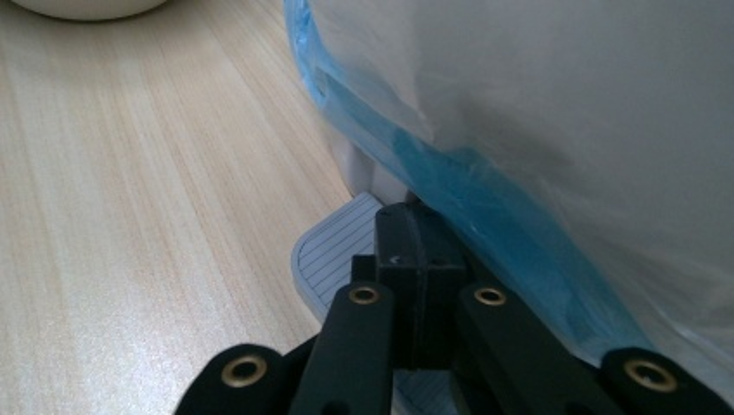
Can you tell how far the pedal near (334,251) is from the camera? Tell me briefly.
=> It's roughly 114 mm from the lens.
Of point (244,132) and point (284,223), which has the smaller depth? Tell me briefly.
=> Point (284,223), by the look of it.
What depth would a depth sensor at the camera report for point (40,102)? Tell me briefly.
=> Approximately 147 mm.
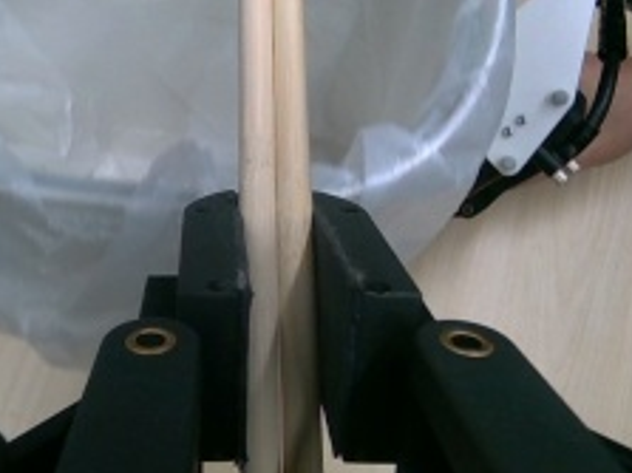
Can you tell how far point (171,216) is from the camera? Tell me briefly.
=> It's roughly 141 mm from the lens.
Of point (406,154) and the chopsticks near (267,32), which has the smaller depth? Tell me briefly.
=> The chopsticks near (267,32), by the look of it.
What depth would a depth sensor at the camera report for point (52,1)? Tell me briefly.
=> Approximately 279 mm.
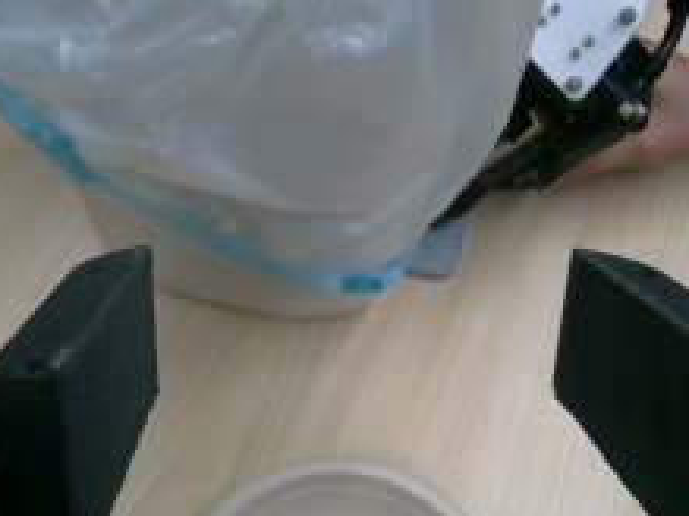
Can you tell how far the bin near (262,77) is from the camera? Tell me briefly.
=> It's roughly 184 mm from the lens.
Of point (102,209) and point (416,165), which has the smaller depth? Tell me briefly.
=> Point (416,165), by the look of it.
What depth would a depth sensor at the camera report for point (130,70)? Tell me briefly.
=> Approximately 176 mm.
